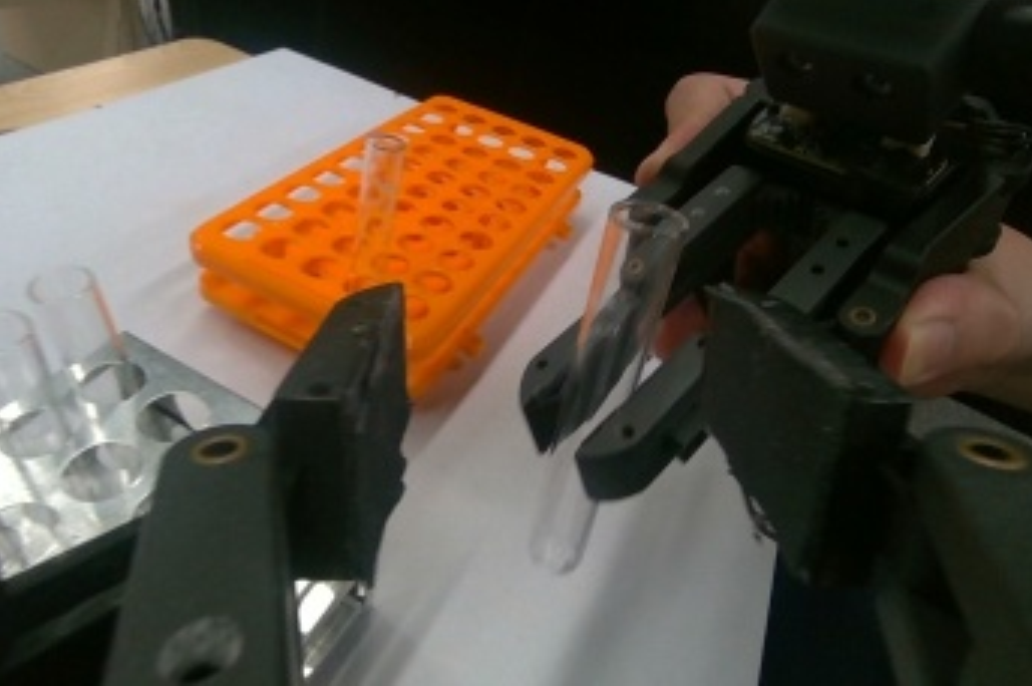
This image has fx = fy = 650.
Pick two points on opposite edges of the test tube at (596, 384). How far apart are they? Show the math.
Physical size ≈ 1.3 cm
Endpoints: (568, 377), (629, 394)
Size in the image = √((629 - 568)² + (394 - 377)²) = 63 px
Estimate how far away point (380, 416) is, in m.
0.085
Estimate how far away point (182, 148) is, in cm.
43.3
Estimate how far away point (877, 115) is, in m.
0.144
